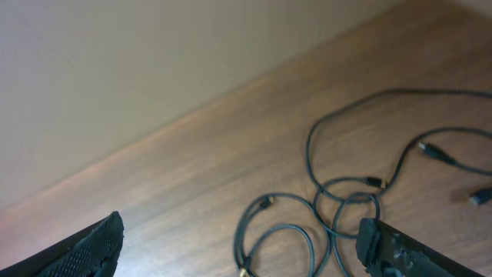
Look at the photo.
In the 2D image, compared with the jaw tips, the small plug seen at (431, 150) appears higher.
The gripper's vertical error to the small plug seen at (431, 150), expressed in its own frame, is 0.107 m down.
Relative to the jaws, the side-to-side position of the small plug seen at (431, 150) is 0.293 m right.
